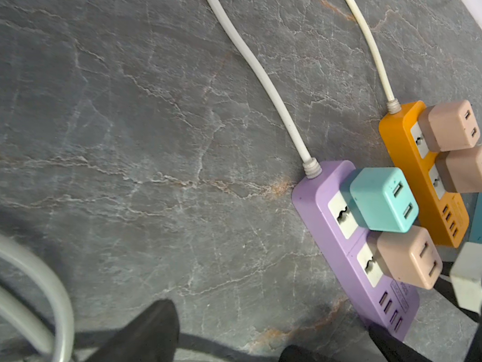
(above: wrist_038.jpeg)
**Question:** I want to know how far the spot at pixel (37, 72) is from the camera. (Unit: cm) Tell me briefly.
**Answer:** About 18.5 centimeters.

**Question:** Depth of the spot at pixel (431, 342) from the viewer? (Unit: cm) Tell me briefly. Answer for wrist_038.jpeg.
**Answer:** Depth: 32.6 centimeters.

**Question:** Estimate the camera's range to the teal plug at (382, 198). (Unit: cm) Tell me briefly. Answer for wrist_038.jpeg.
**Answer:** 19.4 centimeters.

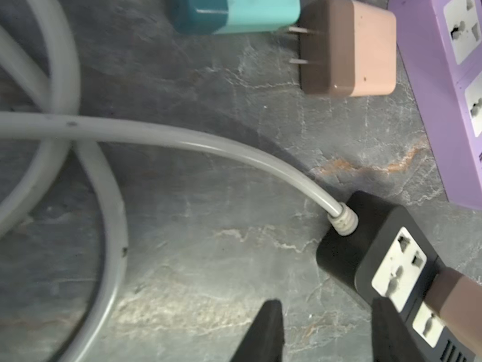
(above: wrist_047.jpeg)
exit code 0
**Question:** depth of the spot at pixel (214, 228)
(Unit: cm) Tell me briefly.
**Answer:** Roughly 14.8 centimeters from the viewpoint.

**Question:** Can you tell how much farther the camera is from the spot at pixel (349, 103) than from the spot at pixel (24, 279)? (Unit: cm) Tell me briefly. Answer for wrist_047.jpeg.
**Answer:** 3.6 centimeters, approximately.

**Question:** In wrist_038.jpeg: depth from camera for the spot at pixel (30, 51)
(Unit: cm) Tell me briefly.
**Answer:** 18.4 centimeters, roughly.

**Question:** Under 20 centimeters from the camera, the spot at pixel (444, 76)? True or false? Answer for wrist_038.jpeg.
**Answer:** False.

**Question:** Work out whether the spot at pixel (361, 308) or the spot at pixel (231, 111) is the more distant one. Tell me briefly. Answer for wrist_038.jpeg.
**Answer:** The spot at pixel (361, 308), I'd say.

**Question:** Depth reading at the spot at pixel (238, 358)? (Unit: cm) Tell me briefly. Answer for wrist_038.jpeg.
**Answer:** Depth: 23.1 centimeters.

